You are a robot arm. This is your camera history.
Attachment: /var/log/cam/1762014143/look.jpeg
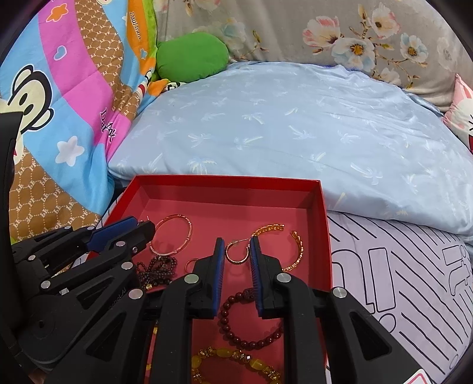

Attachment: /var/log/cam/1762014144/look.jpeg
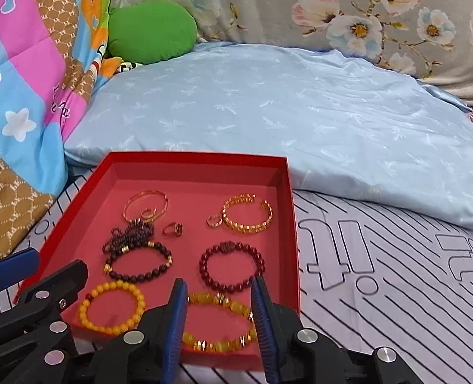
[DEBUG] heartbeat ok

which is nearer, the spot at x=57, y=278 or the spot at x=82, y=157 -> the spot at x=57, y=278
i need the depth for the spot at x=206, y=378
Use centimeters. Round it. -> roughly 17 centimeters
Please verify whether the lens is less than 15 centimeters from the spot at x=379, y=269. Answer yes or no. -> no
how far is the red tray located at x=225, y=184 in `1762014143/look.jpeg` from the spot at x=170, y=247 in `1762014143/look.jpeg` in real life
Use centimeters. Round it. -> roughly 10 centimeters
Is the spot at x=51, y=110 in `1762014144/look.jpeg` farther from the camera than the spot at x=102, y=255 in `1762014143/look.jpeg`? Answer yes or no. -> yes
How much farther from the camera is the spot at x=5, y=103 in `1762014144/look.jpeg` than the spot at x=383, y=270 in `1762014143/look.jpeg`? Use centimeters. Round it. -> 15 centimeters
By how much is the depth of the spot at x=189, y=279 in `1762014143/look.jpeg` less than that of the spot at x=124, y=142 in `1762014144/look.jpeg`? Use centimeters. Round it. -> 30 centimeters
